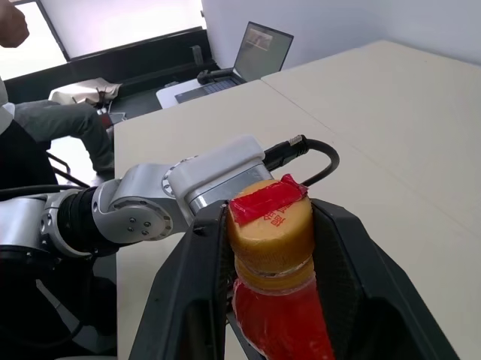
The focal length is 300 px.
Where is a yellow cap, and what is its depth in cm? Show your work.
Position in the image: (273, 244)
Opposite edges: (268, 214), (280, 272)
Size in the image = √((280 − 268)² + (272 − 214)²) = 59 px
Physical size ≈ 1.8 cm
Distance = focal length × physical size / size in the image = 300 × 1.8 / 59 = 9.2 cm
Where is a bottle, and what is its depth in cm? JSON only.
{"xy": [276, 304], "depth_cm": 10.6}
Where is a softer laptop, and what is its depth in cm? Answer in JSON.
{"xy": [264, 45], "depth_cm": 100.9}
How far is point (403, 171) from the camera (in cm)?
41.0
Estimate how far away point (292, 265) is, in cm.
9.0
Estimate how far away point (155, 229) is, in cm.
23.5
